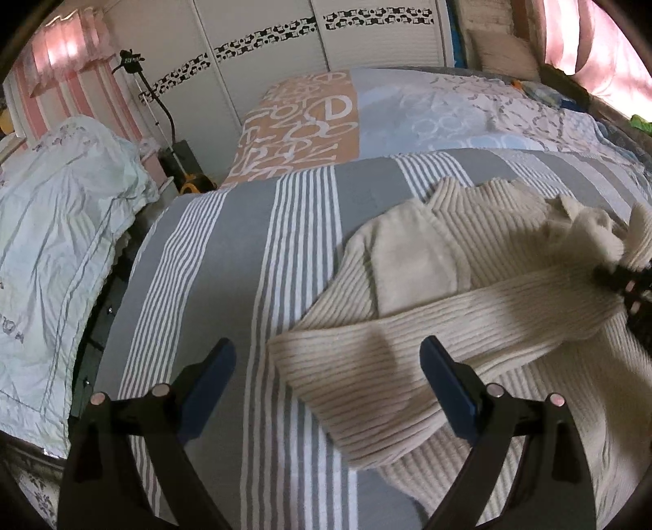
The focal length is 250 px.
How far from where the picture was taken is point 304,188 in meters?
0.326

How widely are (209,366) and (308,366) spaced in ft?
0.278

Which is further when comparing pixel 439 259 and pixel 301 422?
pixel 439 259

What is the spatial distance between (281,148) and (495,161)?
0.816 m

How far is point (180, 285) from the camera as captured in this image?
26.2cm

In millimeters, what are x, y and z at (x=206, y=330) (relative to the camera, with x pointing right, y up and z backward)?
(-116, -60, -217)

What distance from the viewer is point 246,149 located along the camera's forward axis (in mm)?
1016

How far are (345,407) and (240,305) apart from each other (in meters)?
0.139

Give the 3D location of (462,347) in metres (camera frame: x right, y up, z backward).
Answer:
(0.096, -0.056, -0.153)

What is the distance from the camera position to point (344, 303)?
0.198 metres

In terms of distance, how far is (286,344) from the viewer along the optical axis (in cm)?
16.5

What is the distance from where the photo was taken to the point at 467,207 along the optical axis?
0.749 ft

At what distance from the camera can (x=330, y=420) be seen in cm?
13.5

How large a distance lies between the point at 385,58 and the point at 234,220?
6.950ft

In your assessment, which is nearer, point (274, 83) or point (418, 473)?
point (418, 473)

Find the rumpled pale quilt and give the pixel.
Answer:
(53,244)

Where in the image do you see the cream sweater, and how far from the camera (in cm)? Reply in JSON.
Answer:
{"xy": [468, 285], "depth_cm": 18.0}

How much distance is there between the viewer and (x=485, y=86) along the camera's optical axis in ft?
3.445
